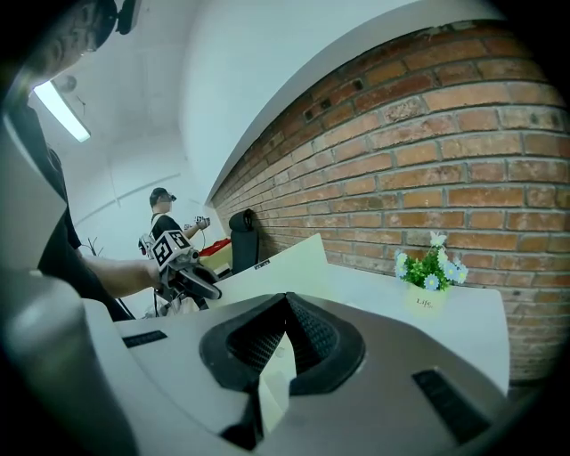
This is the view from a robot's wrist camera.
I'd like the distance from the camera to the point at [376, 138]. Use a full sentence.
The point at [376, 138] is at a depth of 29.7 centimeters.

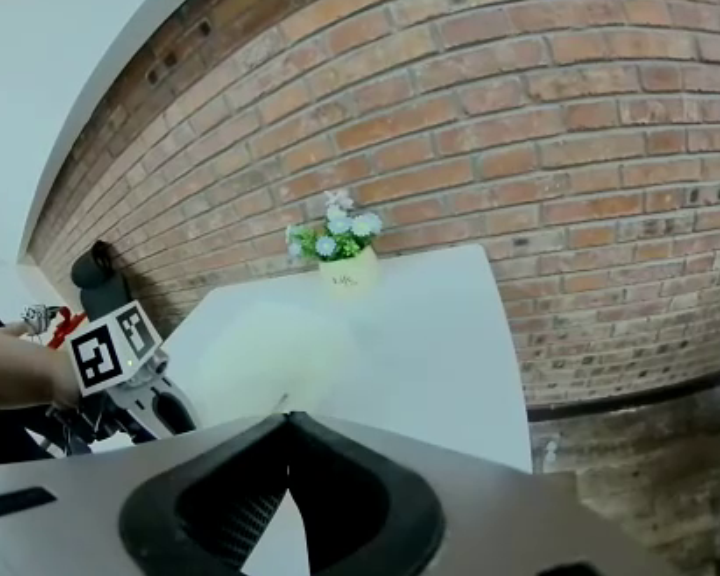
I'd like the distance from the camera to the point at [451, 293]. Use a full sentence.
The point at [451, 293] is at a depth of 47.4 centimeters.

